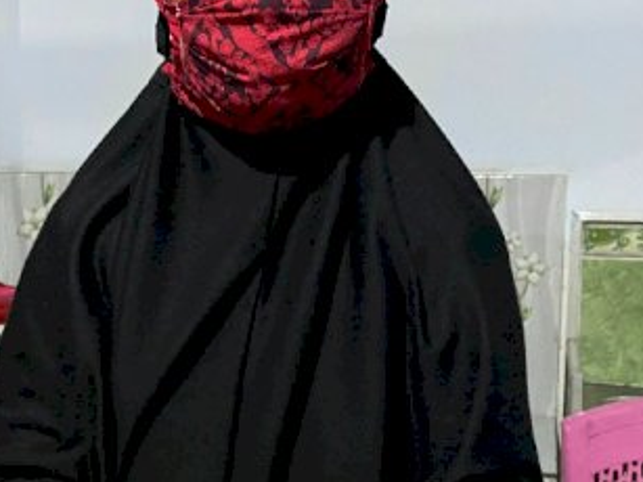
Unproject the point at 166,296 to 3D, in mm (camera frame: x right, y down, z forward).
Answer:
(-151, 54, 1074)

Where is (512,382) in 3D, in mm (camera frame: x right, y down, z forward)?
(178, 133, 1047)

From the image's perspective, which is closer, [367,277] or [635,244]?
[367,277]

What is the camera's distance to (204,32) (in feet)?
3.37

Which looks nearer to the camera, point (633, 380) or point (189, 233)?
point (189, 233)

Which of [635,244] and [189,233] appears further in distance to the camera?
[635,244]

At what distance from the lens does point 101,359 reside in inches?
42.4

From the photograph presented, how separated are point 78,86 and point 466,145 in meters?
0.94

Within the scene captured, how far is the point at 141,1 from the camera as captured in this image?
2.64 metres

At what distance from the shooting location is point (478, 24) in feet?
8.19

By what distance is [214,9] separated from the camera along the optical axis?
3.37ft

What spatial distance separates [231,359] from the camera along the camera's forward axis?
3.46 feet

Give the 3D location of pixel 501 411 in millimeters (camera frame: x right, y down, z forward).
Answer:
(165, 158, 1026)

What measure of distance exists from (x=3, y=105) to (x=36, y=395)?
1816mm

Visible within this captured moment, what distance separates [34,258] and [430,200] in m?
0.40

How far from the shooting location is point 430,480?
104 cm

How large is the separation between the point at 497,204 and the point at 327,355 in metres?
1.45

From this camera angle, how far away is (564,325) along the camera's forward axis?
2457 mm

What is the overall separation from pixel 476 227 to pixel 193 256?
10.9 inches

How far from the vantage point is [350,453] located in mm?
1024

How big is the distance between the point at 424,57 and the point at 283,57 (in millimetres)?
1554
